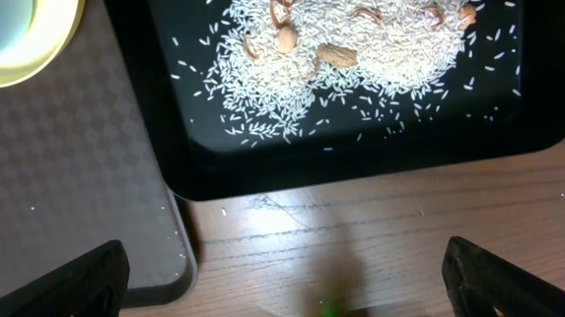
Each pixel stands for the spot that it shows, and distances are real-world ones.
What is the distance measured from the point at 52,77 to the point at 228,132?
0.478 feet

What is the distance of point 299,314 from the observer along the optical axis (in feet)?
1.029

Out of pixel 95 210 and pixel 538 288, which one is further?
pixel 95 210

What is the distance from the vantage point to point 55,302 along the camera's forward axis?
0.067 m

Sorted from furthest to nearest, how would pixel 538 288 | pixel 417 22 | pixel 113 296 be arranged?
pixel 417 22
pixel 113 296
pixel 538 288

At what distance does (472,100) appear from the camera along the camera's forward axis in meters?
0.232

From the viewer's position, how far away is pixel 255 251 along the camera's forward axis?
0.959 feet

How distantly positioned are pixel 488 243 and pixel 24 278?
1.450 feet

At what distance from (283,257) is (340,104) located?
0.482ft

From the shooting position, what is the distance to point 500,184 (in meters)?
0.255

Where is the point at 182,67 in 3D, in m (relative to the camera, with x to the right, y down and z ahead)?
(-0.075, -0.069, 0.238)

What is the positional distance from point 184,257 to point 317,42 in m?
0.221

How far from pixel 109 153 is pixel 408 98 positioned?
24.3 cm

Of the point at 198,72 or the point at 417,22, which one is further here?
the point at 198,72

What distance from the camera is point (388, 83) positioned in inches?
9.07

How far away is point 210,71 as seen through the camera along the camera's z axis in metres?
0.237

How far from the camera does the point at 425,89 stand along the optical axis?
0.757 feet

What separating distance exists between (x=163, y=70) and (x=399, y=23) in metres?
0.173

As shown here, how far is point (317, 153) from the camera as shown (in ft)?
0.829

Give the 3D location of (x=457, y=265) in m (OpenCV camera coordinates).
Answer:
(0.049, 0.030, 0.090)

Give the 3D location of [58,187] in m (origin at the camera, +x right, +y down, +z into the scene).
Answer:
(-0.199, 0.026, 0.281)

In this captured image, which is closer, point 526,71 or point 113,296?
point 113,296

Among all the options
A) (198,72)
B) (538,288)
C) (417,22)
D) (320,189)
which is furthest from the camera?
(320,189)
